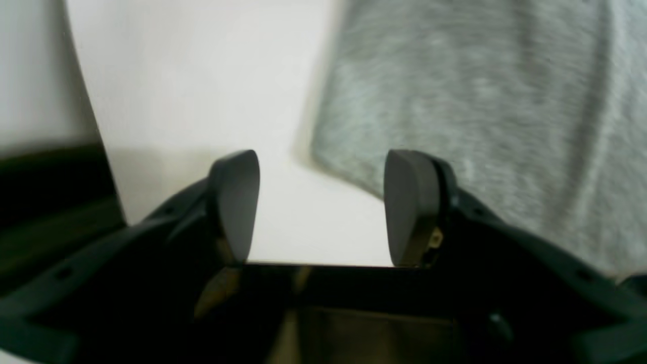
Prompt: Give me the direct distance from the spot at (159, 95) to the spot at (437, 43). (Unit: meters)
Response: 0.231

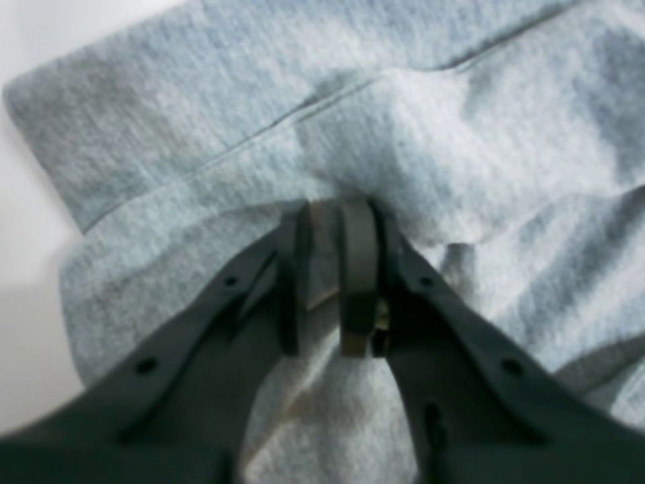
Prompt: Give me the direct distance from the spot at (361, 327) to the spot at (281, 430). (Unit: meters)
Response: 0.065

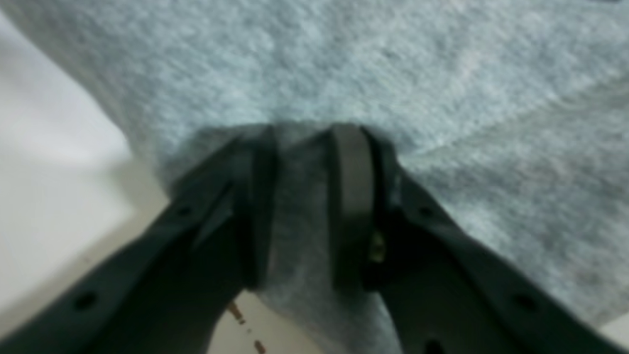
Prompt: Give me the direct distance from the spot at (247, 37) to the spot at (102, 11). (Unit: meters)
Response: 0.037

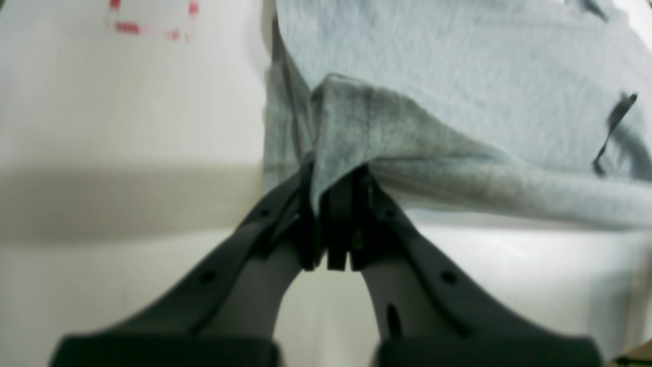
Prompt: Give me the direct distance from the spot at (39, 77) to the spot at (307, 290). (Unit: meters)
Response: 0.311

